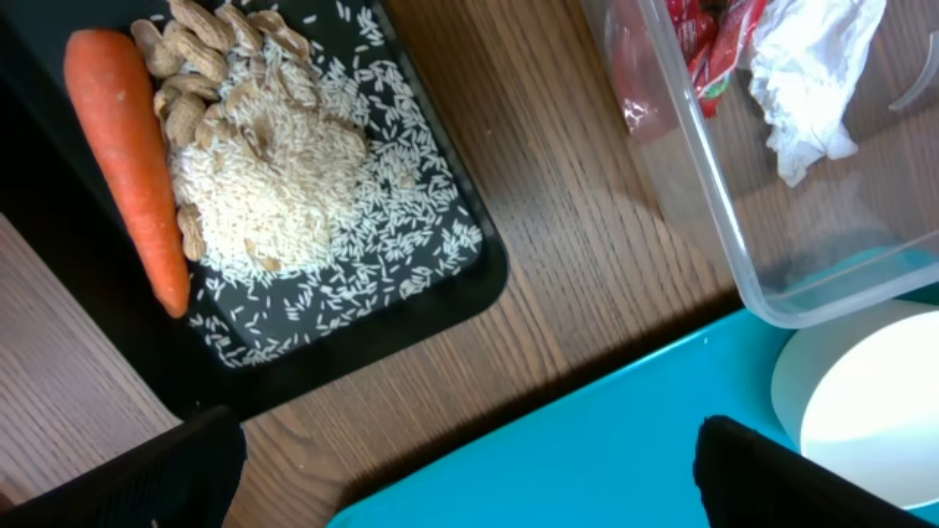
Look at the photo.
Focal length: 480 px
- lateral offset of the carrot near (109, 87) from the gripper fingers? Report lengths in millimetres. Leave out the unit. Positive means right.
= -152
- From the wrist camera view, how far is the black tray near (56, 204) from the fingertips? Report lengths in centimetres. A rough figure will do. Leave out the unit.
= 24
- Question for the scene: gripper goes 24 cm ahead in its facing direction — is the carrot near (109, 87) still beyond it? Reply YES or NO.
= NO
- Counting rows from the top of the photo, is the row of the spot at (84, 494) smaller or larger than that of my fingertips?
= larger
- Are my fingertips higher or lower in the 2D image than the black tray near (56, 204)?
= lower
